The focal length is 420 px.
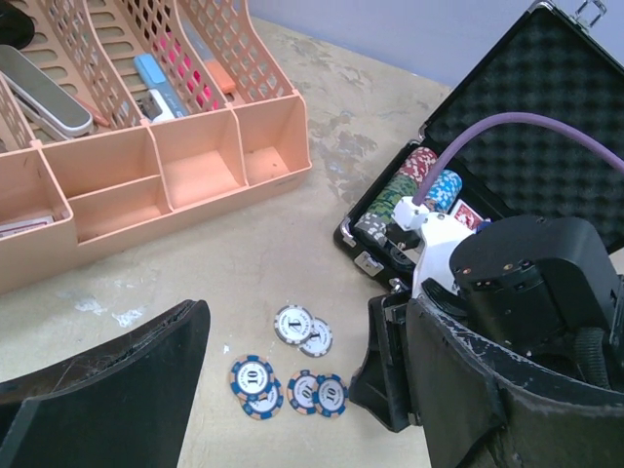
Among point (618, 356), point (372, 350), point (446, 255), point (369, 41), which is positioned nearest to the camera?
point (618, 356)

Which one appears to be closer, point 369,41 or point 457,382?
point 457,382

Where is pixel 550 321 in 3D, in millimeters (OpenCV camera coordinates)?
(116, 43, 198)

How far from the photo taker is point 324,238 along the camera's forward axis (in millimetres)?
478

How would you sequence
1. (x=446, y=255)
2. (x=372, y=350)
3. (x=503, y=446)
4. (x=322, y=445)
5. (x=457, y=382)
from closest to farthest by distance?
(x=503, y=446) → (x=457, y=382) → (x=446, y=255) → (x=372, y=350) → (x=322, y=445)

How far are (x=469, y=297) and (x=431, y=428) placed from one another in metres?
0.11

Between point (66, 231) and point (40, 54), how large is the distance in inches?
9.81

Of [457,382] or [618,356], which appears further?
[618,356]

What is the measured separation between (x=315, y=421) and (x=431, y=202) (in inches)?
11.15

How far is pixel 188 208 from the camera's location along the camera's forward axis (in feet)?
1.26

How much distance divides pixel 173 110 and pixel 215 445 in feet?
1.08

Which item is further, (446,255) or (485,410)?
(446,255)

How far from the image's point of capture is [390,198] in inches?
19.07

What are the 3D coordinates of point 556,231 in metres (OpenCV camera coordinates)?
(0.119, -0.001, 0.198)

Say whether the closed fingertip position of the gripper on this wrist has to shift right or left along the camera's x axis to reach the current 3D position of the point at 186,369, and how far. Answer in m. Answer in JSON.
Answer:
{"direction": "left", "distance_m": 0.036}

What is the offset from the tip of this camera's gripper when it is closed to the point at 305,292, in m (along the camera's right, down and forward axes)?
(-0.004, 0.035, 0.290)

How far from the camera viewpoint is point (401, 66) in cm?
69.6

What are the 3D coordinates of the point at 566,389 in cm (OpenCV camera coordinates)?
(4.3, 2.6, 6.8)

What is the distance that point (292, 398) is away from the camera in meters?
0.38

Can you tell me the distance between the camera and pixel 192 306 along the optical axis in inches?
5.27

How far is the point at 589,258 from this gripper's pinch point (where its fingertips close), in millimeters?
137

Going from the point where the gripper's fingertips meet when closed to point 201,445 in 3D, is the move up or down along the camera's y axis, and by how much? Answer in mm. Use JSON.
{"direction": "down", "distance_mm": 145}

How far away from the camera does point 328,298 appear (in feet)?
1.46

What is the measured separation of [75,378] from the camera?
80mm

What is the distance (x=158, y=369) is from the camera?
105 mm

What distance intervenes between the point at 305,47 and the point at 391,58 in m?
0.15

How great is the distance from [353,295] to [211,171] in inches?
7.86
